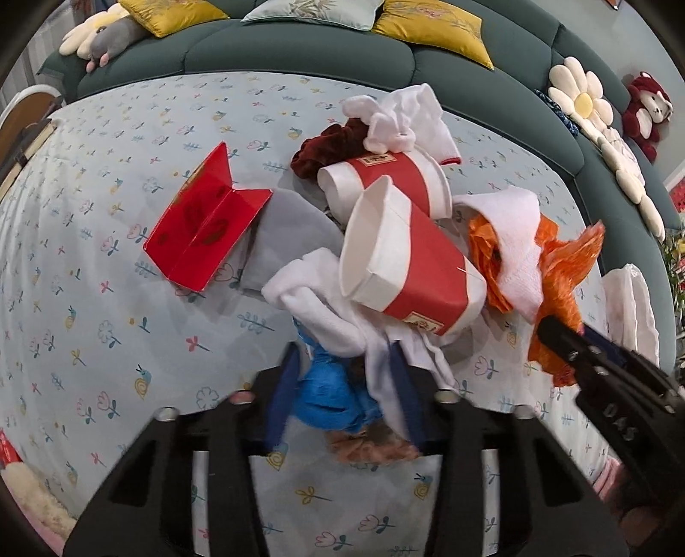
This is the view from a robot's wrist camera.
Point <311, 81>: how much farther than point <451, 250>?
[A] 74 mm
[B] 144 mm
[B]
Tell me the distance from the viewpoint to point <483, 112>.
[A] 968 mm
[B] 2831 mm
[C] 566 mm
[D] 1655 mm
[C]
Which is at less depth: point <420, 165> or point <203, 443>?
[A] point <420, 165>
[B] point <203, 443>
[B]
Range to point <280, 100>?
[A] 429 mm
[B] 259 mm
[B]
How much is the distance from point <311, 81> to point <269, 68>?
[A] 424 mm
[B] 243 mm
[C] 742 mm
[A]
